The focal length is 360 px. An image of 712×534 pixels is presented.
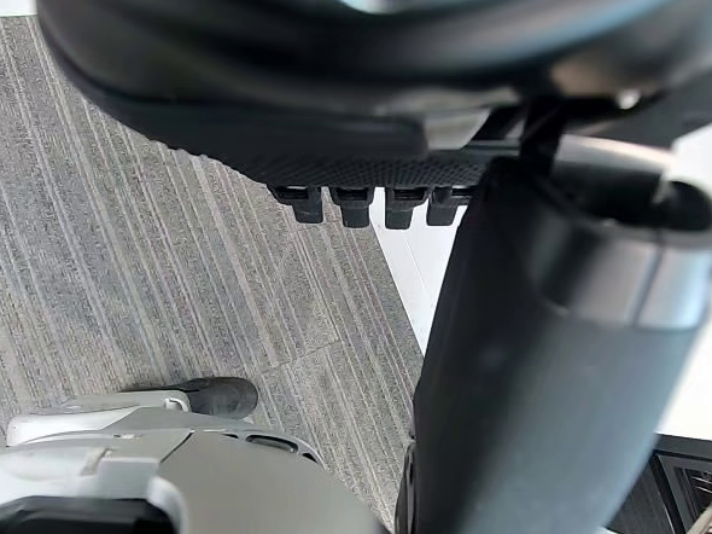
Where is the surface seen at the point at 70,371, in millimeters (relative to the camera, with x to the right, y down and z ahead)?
(-390, 143, 496)

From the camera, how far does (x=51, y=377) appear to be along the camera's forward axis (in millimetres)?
488

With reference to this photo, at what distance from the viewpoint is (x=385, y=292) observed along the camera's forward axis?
2.323ft

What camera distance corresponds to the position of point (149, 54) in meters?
0.045

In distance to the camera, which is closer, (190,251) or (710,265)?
(710,265)

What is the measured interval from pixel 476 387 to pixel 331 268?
629 millimetres

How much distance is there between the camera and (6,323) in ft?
1.581

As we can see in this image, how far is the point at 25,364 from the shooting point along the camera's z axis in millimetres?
482

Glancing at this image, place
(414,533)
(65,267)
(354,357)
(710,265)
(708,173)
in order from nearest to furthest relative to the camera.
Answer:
1. (710,265)
2. (414,533)
3. (708,173)
4. (65,267)
5. (354,357)

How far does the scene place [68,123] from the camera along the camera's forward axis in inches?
22.38

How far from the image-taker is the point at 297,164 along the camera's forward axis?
0.212ft

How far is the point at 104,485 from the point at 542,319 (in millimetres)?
90

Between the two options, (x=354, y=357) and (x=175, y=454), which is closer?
(x=175, y=454)

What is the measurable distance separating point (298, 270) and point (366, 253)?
14.2 centimetres

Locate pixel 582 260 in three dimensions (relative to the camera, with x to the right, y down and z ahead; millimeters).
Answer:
(24, -1, 37)

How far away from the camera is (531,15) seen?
0.037 meters

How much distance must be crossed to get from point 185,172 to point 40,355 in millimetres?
333

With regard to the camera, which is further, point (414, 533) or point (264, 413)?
point (264, 413)

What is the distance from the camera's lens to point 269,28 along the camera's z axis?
4.1 cm

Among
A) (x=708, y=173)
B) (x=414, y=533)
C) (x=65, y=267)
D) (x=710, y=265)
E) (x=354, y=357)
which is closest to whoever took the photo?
(x=710, y=265)

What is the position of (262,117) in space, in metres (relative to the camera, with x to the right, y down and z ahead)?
(-0.012, -0.020, 0.050)

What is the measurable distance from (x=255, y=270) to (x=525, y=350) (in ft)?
1.992

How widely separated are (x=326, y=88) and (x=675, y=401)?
0.442 meters
